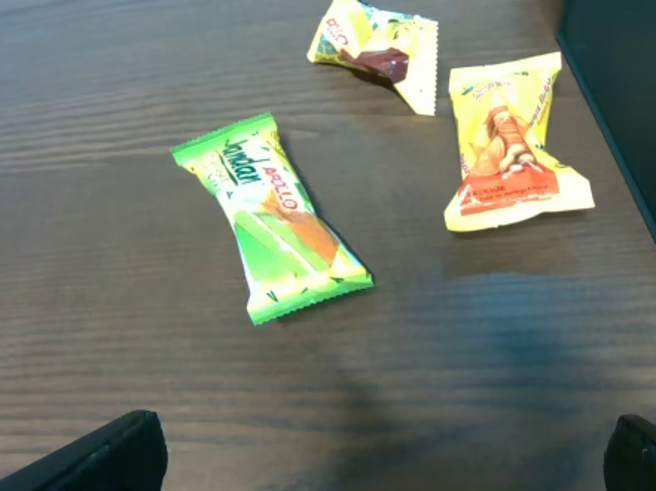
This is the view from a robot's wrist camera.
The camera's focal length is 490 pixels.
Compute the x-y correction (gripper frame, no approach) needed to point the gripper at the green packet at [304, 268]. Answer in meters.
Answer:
0.033 m to the left / 0.021 m down
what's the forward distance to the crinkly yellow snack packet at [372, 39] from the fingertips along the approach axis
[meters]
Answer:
0.252 m
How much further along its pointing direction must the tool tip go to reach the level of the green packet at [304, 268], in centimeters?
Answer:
12.0 cm
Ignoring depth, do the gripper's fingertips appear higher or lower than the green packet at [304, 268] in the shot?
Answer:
lower
